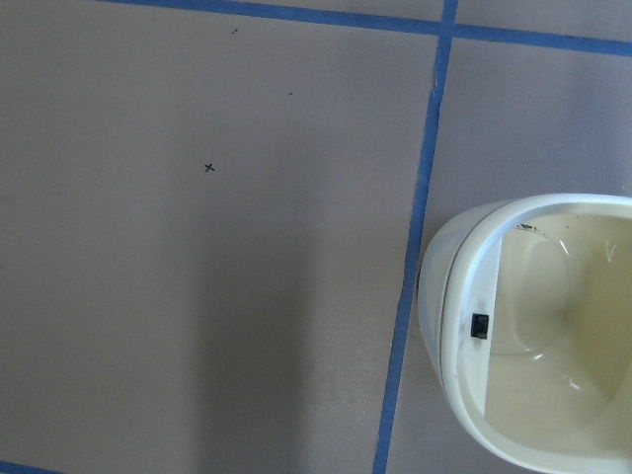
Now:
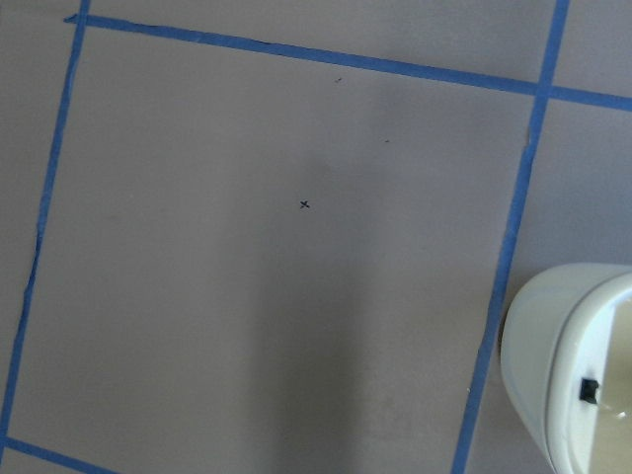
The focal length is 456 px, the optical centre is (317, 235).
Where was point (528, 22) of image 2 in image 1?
out of view
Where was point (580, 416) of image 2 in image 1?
[473, 353]
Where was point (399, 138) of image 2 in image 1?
[302, 90]
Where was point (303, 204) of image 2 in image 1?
[208, 168]
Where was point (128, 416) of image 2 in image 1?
[44, 405]
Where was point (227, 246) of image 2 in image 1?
[132, 217]
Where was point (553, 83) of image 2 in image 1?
[456, 21]
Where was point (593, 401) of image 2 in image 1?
[485, 337]
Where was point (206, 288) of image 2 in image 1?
[114, 264]
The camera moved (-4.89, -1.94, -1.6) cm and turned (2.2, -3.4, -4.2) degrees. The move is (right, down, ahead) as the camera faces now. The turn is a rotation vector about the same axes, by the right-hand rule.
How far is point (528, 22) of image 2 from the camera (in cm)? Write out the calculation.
In image 1: out of view, so can't triangulate
Depth by eye ~ 35.7 cm
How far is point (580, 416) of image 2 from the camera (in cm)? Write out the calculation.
In image 1: (473, 353)
Lens distortion: small
With the camera's turn undone = (473, 353) rotated by (-2.2, 3.4, 4.2) degrees = (496, 387)
Parallax in x = 496 - 580 = -84 px
Pixels from centre = 496 - 317 = 179 px
Depth = (focal length * move right - pixels from centre * move ahead) / parallax = (456 * (-4.89) - 179 * (-1.6)) / (-84) = (-2229.84 - (-286.4)) / (-84) = -1943.44 / (-84) = 23.1 cm
